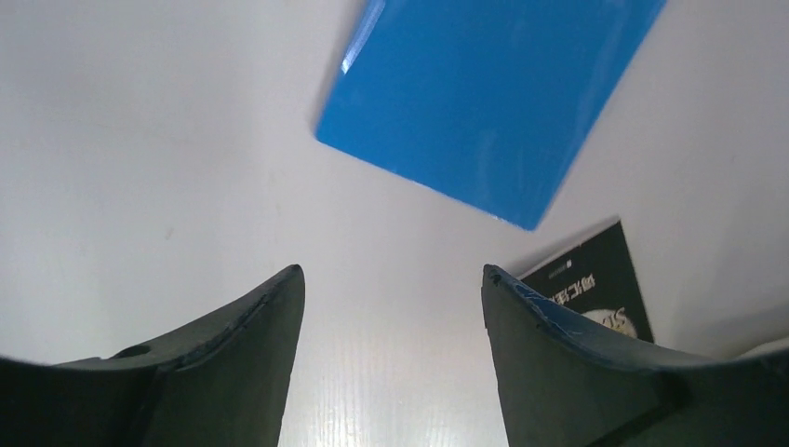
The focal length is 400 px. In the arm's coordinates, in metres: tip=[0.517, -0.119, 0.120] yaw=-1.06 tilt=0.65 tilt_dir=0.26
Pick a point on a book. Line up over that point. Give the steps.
Book: at (584, 277)
Spot straight below the gripper: (361, 211)
Gap right in the image ≈ 0.162 m
Gap up in the image ≈ -0.056 m
Image right, in the arm's axes = (cos(yaw), sin(yaw)) = (cos(-1.06), sin(-1.06)) = (0.489, -0.872)
Image up, in the arm's axes = (-sin(yaw), cos(yaw)) = (0.872, 0.489)
Move = gap right × image right + gap up × image up = 0.162 × (0.489, -0.872) + (-0.056) × (0.872, 0.489) = (0.030, -0.169) m
New position = tip + move = (0.517, -0.119) + (0.030, -0.169) = (0.547, -0.288) m
Distance to move = √(0.030² + (-0.169)²) = 0.172 m
Already lined up (within 0.02 m)? 0.172 ≥ 0.02, so no
